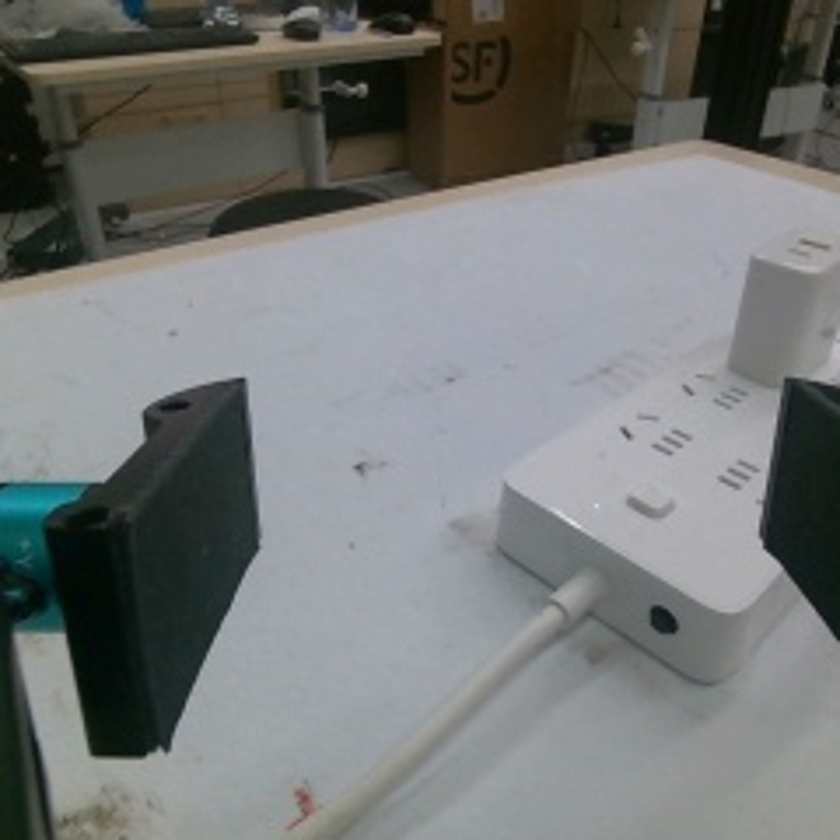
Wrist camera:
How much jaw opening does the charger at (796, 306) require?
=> Maybe 3.9 cm.
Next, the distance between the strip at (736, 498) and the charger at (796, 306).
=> I get 8.5 cm.
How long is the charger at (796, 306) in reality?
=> It's about 6.0 cm long.
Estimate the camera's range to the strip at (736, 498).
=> Approximately 24.1 cm.
